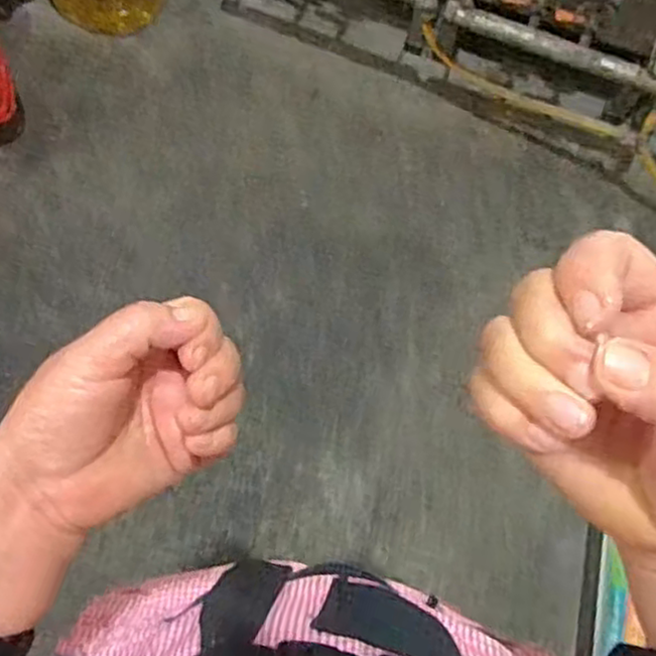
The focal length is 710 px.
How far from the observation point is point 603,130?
152.6cm

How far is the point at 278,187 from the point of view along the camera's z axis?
58.53 inches

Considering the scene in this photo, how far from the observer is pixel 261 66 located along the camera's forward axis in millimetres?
1577

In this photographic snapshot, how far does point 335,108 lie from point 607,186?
1.958ft

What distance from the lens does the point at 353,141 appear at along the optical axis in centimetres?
153.3

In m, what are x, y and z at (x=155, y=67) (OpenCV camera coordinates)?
(-0.393, -0.593, 1.565)

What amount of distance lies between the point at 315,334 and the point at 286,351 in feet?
0.243

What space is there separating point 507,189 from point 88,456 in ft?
4.600

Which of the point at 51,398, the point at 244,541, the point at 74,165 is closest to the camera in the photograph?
the point at 51,398

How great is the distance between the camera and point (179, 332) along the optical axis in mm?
293

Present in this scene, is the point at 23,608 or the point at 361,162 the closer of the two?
the point at 23,608

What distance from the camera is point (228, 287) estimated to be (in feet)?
4.741

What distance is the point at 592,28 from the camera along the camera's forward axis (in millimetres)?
1294

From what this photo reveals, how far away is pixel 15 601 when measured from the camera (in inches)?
11.51

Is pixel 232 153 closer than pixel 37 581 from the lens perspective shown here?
No

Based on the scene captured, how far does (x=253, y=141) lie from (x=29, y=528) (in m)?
1.315

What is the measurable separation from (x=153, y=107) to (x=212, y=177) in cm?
22.1

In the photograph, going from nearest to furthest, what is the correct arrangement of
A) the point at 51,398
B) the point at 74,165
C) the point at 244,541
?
the point at 51,398
the point at 244,541
the point at 74,165

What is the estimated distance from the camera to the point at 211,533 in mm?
1303

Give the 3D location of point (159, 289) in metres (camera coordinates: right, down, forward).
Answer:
(-0.349, -0.081, 1.443)

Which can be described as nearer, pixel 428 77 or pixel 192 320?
pixel 192 320

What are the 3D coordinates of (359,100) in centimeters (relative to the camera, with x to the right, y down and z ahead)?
(6.5, -50.1, 155.1)
